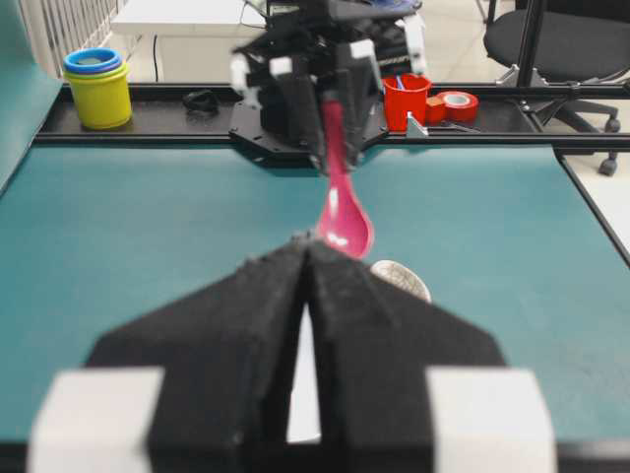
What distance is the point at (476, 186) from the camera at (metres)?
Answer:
About 0.750 metres
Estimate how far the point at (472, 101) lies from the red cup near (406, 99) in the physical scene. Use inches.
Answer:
About 4.5 inches
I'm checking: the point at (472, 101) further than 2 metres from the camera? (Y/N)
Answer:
N
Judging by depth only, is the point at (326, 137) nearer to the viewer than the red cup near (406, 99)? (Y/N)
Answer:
Y
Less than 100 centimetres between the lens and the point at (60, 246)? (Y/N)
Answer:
Y
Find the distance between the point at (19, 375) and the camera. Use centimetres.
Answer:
About 50.9 centimetres
